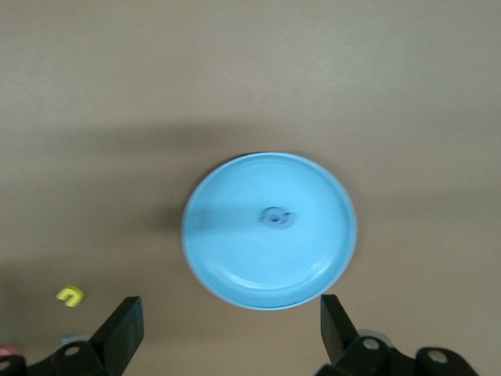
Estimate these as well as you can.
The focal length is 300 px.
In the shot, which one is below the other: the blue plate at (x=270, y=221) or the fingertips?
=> The fingertips.
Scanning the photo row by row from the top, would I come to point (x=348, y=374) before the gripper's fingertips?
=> Nope.
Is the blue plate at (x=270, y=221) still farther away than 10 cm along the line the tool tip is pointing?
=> Yep.
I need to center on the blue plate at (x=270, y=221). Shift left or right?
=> Right.
